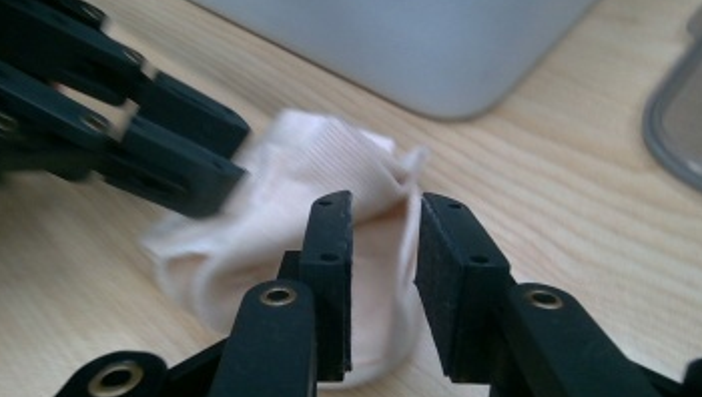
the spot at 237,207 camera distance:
5.0 in
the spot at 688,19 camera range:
9.4 in
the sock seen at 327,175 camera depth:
4.7 in
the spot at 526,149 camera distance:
7.4 in
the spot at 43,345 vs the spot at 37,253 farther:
the spot at 37,253
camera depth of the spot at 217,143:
6.6 in
